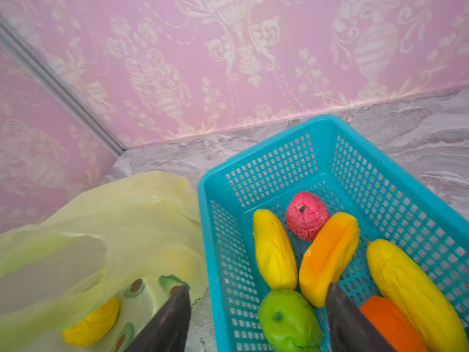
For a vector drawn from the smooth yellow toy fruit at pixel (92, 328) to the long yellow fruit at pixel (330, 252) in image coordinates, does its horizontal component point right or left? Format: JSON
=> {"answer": "right"}
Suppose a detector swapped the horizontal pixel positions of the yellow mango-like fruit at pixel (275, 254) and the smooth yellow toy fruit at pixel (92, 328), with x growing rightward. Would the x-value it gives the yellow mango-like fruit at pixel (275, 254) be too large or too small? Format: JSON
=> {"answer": "too small"}
